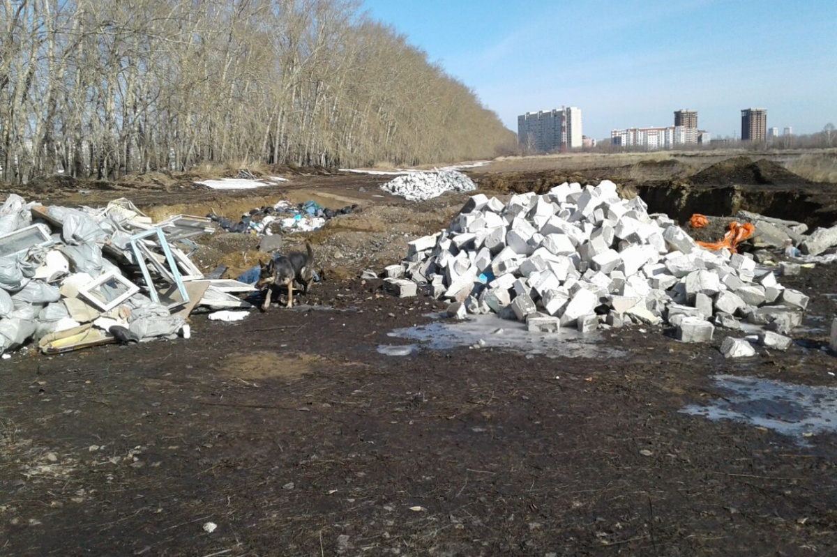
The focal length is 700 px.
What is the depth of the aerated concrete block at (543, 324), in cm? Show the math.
Opposite edges: (526, 324), (560, 324)
Actual size ≈ 38.1 cm
Size in the image = 560 - 526 = 34 px
Distance = focal length × actual size / size in the image = 700 × 38.1 / 34 = 784.4 cm
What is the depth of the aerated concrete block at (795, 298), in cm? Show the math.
Opposite edges: (782, 293), (808, 302)
Actual size ≈ 34.5 cm
Size in the image = √((808 - 782)² + (302 - 293)²) = 28 px
Distance = focal length × actual size / size in the image = 700 × 34.5 / 28 = 862.5 cm
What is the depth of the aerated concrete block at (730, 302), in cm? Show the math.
Opposite edges: (718, 292), (746, 306)
Actual size ≈ 37.8 cm
Size in the image = √((746 - 718)² + (306 - 292)²) = 31 px
Distance = focal length × actual size / size in the image = 700 × 37.8 / 31 = 853.5 cm
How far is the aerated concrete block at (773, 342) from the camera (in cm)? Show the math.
Opposite edges: (758, 336), (791, 344)
Actual size ≈ 33.6 cm
Size in the image = √((791 - 758)² + (344 - 336)²) = 34 px
Distance = focal length × actual size / size in the image = 700 × 33.6 / 34 = 691.8 cm
